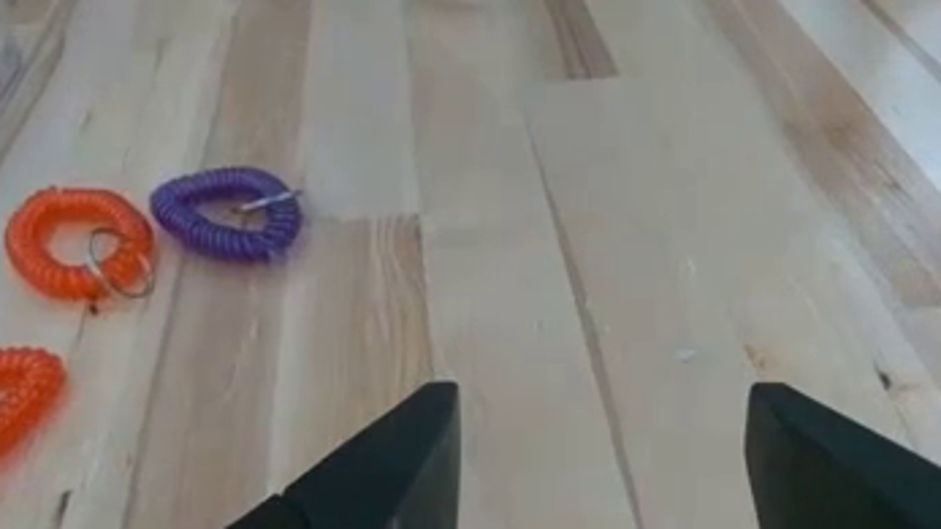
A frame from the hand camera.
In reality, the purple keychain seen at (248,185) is 2 inches wide.
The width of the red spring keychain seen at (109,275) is 2 inches.
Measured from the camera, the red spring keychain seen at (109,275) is 11 inches away.
